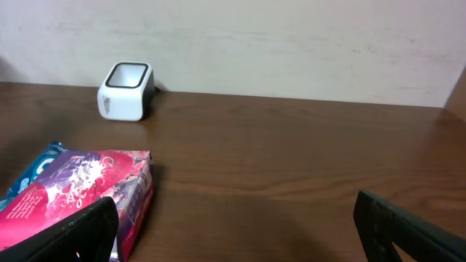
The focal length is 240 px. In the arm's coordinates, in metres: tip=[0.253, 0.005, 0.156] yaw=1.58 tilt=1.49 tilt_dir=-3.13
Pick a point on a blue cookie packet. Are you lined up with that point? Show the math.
Blue cookie packet: at (55, 148)
Where the gripper would land if lowered vertically: below the picture
Gap right in the picture ≈ -0.250 m
Gap up in the picture ≈ 0.214 m
Picture right, in the arm's axes = (cos(yaw), sin(yaw)) = (cos(1.58), sin(1.58)) = (-0.009, 1.000)
Picture up, in the arm's axes = (-sin(yaw), cos(yaw)) = (-1.000, -0.009)
Move = gap right * picture right + gap up * picture up = -0.250 * (-0.009, 1.000) + 0.214 * (-1.000, -0.009) = (-0.212, -0.252) m
Target = tip + move = (0.253, 0.005) + (-0.212, -0.252) = (0.041, -0.247) m
Distance to move = sqrt((-0.212)^2 + (-0.252)^2) = 0.329 m
Lined up (within 0.02 m)? 0.329 >= 0.02, so no
